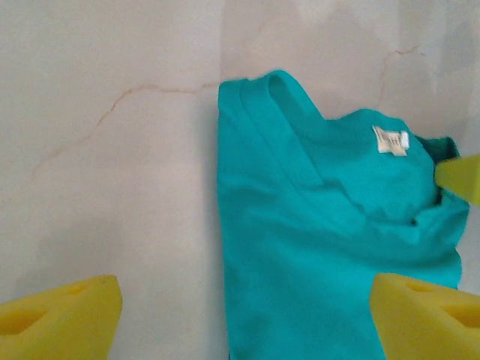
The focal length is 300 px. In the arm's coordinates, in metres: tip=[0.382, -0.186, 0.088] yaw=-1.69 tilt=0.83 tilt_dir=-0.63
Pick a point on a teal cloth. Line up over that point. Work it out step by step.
Teal cloth: at (324, 213)
Where the gripper would land: (183, 276)
Offset right in the picture ≈ 0.072 m
Offset up in the picture ≈ 0.033 m
Picture right, in the arm's axes = (cos(yaw), sin(yaw)) = (cos(-1.69), sin(-1.69)) = (-0.119, -0.993)
Picture up, in the arm's axes = (-sin(yaw), cos(yaw)) = (0.993, -0.119)
Move = offset right × picture right + offset up × picture up = 0.072 × (-0.119, -0.993) + 0.033 × (0.993, -0.119) = (0.024, -0.075) m
Goal = tip + move = (0.382, -0.186) + (0.024, -0.075) = (0.406, -0.261) m
Distance to move = √(0.024² + (-0.075)²) = 0.079 m
Lined up before moving (within 0.02 m)? 0.079 ≥ 0.02, so no
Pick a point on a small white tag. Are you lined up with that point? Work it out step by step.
Small white tag: at (391, 142)
Where the gripper would land: (183, 276)
Offset right in the picture ≈ 0.118 m
Offset up in the picture ≈ 0.079 m
Picture right, in the arm's axes = (cos(yaw), sin(yaw)) = (cos(-1.69), sin(-1.69)) = (-0.119, -0.993)
Picture up, in the arm's axes = (-sin(yaw), cos(yaw)) = (0.993, -0.119)
Move = offset right × picture right + offset up × picture up = 0.118 × (-0.119, -0.993) + 0.079 × (0.993, -0.119) = (0.064, -0.127) m
Goal = tip + move = (0.382, -0.186) + (0.064, -0.127) = (0.446, -0.313) m
Distance to move = √(0.064² + (-0.127)²) = 0.142 m
Lined up (within 0.02 m)? 0.142 ≥ 0.02, so no
